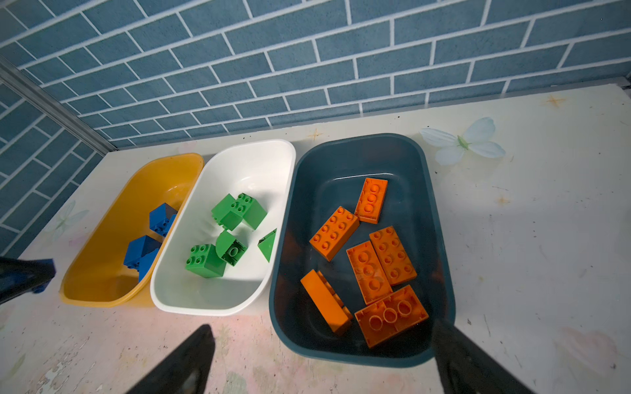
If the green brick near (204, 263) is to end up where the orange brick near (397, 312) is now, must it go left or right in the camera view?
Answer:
right
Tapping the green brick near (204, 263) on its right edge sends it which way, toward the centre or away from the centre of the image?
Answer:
away from the centre
